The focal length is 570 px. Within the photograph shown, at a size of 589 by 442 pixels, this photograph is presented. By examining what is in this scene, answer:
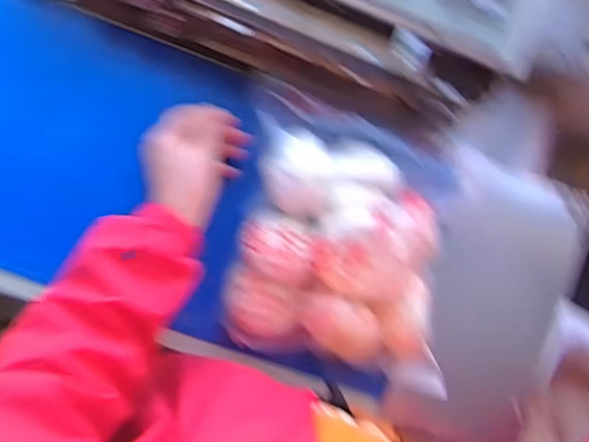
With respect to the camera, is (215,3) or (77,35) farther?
(77,35)

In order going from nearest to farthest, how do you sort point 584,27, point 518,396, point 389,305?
point 389,305
point 518,396
point 584,27

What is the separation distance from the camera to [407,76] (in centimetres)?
53.0

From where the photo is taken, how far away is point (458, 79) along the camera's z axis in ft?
1.828

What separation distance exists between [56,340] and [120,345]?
0.157 feet

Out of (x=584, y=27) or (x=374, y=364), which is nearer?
(x=374, y=364)

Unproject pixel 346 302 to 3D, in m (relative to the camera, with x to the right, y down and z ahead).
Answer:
(0.048, 0.075, 0.519)

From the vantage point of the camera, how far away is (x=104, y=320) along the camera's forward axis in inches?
17.72

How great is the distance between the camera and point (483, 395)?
62.1cm

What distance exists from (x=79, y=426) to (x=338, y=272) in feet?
0.809

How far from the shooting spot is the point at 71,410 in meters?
0.418

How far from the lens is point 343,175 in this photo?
545mm

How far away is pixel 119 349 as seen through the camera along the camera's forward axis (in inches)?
17.81

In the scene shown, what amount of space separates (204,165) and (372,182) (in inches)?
6.35

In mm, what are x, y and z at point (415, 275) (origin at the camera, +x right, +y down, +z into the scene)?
(114, 51, 533)

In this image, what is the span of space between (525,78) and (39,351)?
47.3cm

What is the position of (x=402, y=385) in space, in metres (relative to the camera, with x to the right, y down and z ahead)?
(0.109, 0.166, 0.572)

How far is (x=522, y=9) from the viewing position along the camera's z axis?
21.17 inches

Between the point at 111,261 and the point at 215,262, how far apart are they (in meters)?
0.122

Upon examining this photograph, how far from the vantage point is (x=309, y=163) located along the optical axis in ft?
1.785

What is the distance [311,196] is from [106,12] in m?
0.326

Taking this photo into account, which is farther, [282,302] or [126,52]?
[126,52]

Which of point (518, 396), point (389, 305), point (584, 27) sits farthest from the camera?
point (584, 27)
